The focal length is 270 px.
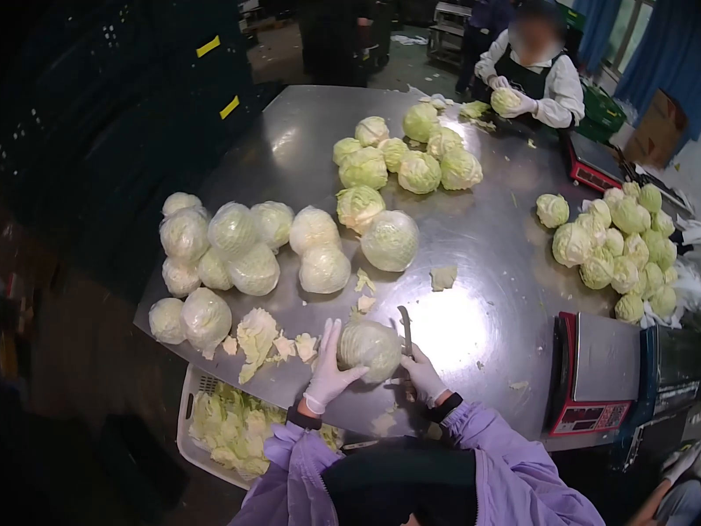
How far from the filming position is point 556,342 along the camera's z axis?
0.53 m

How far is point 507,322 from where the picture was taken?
57.7cm

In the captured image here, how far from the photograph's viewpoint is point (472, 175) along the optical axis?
684 millimetres

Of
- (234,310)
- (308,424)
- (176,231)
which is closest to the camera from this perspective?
(308,424)

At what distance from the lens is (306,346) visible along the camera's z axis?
1.951 feet

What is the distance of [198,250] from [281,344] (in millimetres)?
296

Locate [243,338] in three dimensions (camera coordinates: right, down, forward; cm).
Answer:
(-26.2, 18.1, 60.0)

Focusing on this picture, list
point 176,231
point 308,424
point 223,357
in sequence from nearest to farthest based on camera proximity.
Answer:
point 308,424 → point 176,231 → point 223,357

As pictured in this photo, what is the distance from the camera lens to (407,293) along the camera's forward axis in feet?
2.09

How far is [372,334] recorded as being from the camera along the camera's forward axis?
469mm

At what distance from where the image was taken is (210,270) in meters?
0.60

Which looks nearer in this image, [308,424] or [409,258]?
[308,424]

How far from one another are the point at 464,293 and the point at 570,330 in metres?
0.30

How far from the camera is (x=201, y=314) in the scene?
528mm

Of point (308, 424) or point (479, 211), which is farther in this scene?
point (479, 211)

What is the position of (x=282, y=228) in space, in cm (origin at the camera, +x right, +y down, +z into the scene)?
(-16.8, -8.5, 65.1)

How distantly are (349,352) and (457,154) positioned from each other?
60.2cm

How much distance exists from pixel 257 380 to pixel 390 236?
0.46 meters

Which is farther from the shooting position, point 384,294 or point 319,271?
point 384,294

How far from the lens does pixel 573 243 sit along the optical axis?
53.6cm

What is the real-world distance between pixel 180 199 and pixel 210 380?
27.44 inches

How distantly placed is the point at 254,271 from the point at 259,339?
0.556 ft

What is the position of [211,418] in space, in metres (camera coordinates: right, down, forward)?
(-0.530, 0.571, 0.781)
